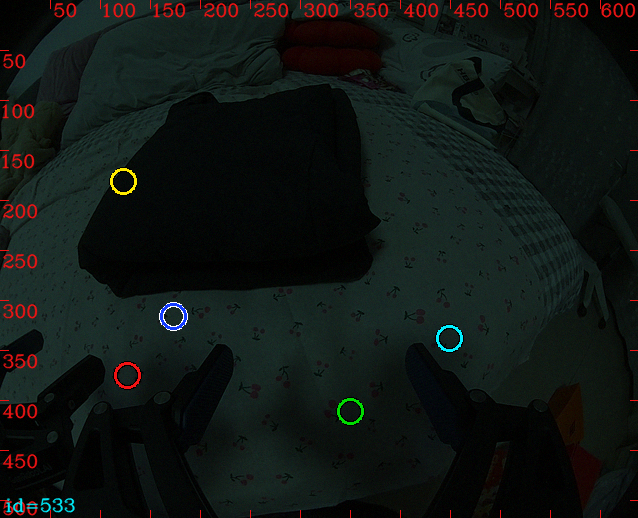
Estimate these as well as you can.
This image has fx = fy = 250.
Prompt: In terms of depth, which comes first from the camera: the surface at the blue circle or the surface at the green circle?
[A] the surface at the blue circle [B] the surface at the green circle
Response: B

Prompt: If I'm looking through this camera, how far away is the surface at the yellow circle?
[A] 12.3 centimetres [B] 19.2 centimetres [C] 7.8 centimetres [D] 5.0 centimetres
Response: B

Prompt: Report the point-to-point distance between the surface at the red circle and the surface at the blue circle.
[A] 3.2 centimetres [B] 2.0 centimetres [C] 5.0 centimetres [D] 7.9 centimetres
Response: D

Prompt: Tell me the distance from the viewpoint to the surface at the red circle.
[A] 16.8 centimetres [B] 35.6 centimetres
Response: A

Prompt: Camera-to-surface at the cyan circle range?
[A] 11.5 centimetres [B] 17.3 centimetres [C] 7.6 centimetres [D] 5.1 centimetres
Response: B

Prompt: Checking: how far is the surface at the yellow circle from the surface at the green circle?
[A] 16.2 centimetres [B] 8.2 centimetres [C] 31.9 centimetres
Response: C

